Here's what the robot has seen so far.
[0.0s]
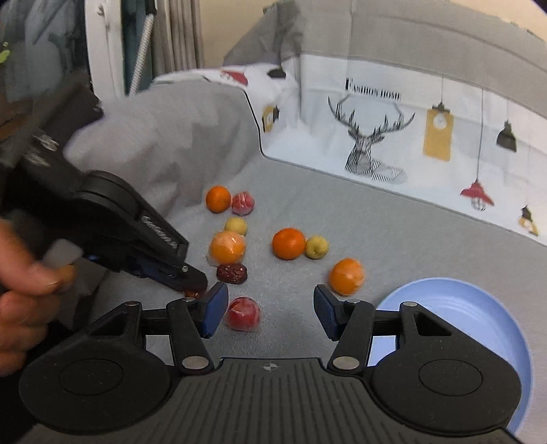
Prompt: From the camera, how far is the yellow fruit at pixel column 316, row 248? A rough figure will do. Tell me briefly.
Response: About 11 in from the camera.

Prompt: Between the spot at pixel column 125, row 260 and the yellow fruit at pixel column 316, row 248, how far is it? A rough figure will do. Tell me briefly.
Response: approx 8 in

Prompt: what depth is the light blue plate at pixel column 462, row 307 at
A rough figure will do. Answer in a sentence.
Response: The camera is 8 in from the light blue plate at pixel column 462, row 307.

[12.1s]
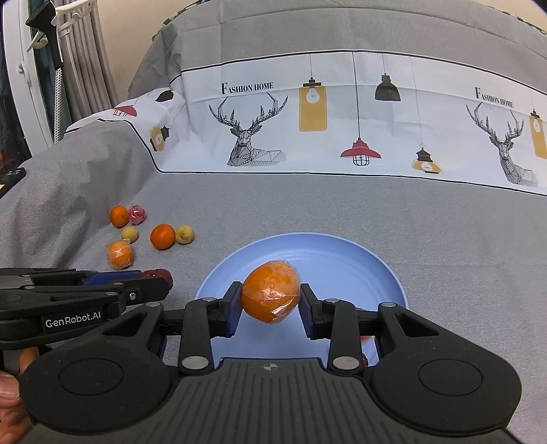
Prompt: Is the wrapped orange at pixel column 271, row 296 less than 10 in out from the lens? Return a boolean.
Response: True

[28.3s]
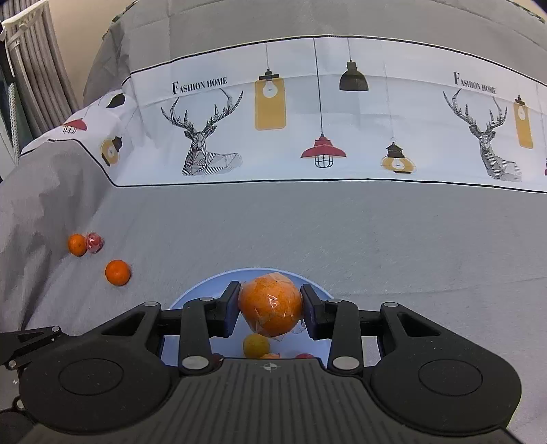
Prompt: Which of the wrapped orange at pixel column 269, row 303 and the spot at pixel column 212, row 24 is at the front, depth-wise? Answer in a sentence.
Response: I'd say the wrapped orange at pixel column 269, row 303.

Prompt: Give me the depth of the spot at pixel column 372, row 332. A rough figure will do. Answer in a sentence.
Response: That's 3 in.

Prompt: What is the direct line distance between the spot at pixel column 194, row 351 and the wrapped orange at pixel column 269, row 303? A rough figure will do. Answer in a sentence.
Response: It comes to 2 in.

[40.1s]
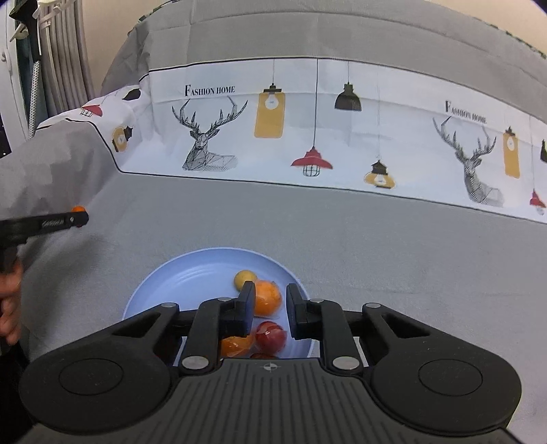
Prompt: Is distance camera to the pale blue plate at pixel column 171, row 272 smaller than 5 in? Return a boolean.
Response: False

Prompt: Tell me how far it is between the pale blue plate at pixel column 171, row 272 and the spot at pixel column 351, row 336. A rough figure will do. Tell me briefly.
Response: Close to 10 in.

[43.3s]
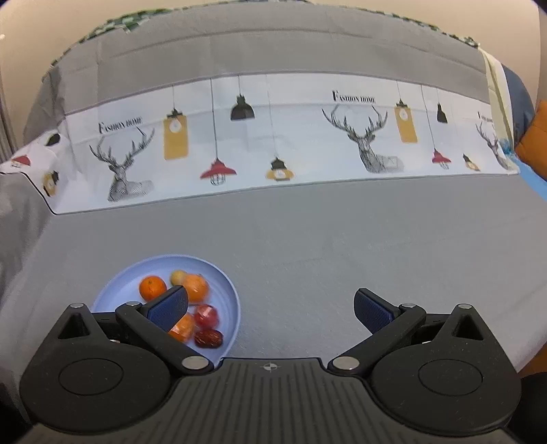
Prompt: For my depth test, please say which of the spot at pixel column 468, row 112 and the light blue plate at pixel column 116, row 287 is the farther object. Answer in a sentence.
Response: The spot at pixel column 468, row 112 is more distant.

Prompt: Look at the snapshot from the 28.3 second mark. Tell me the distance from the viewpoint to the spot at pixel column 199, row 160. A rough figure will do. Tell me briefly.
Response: Approximately 19 in.

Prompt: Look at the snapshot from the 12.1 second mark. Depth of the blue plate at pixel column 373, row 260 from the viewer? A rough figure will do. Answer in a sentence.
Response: It's roughly 10 in from the lens.

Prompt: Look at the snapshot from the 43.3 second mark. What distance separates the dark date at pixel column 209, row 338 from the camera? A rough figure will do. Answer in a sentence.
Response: The camera is 10 in from the dark date at pixel column 209, row 338.

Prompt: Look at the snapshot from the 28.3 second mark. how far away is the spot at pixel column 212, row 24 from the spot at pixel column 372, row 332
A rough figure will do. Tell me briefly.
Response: roughly 24 in

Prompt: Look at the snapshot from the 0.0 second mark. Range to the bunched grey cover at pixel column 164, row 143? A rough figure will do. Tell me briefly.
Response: Roughly 11 in from the viewpoint.

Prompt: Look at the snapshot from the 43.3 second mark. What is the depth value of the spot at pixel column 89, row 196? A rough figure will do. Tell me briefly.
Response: Depth: 21 in.

